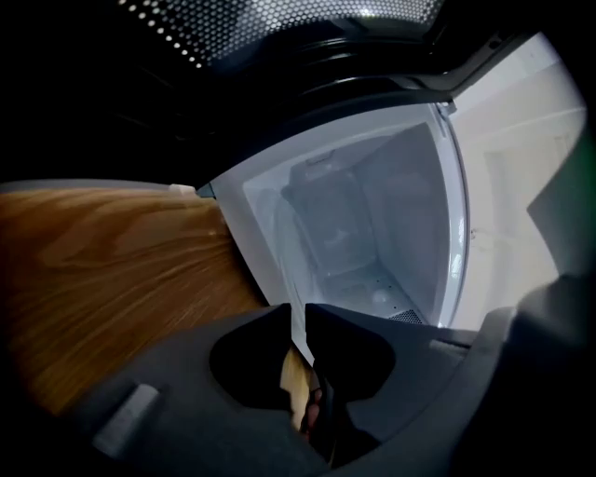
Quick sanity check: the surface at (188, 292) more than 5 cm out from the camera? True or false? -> true
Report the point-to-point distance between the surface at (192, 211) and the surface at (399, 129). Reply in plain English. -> The actual distance between the surface at (192, 211) and the surface at (399, 129) is close to 18.9 cm.
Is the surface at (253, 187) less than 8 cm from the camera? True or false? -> false
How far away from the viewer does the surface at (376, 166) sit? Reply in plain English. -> The estimated depth of the surface at (376, 166) from the camera is 21.8 cm.
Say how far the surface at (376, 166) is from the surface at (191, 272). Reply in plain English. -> The distance from the surface at (376, 166) to the surface at (191, 272) is 29.8 cm.
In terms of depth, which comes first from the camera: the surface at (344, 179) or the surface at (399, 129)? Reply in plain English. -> Out of the surface at (344, 179) and the surface at (399, 129), closest to the camera is the surface at (399, 129).
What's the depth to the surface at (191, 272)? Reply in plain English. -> The camera is separated from the surface at (191, 272) by 8.6 cm.
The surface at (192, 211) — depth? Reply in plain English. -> The camera is separated from the surface at (192, 211) by 10.1 cm.
